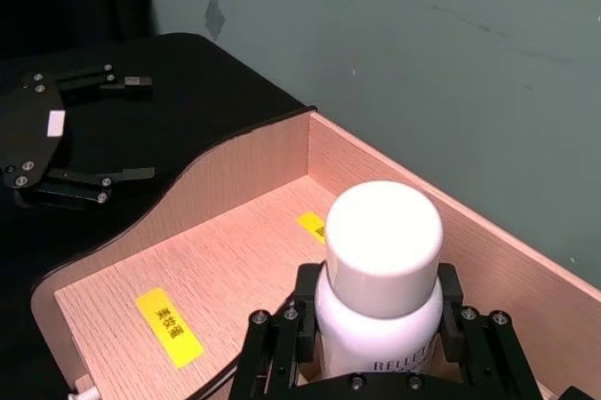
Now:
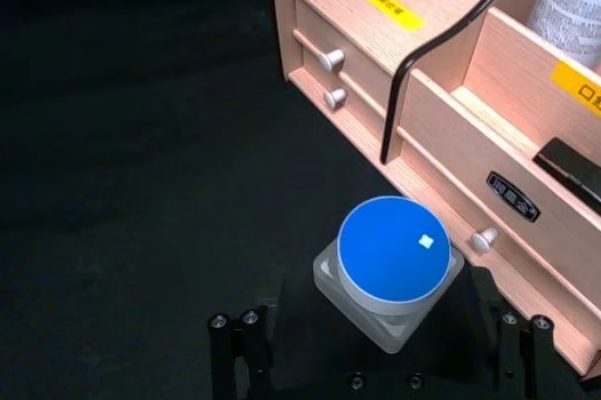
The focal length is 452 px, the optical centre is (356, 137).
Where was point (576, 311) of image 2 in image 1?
out of view
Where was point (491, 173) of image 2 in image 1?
out of view
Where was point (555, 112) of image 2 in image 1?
out of view
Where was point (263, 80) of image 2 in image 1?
[40, 392]
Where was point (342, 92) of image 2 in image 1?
out of view
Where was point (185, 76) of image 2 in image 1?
out of view
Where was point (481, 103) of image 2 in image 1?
out of view
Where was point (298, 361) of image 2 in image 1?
out of view
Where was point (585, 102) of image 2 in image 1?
out of view
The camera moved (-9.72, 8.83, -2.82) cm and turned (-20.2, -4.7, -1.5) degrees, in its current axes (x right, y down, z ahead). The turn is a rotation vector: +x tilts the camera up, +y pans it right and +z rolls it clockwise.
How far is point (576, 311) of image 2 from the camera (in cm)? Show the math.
In image 1: out of view, so can't triangulate
Depth by eye ≈ 22.6 cm
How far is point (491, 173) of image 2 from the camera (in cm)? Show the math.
In image 1: out of view, so can't triangulate
Depth by eye ≈ 21.9 cm
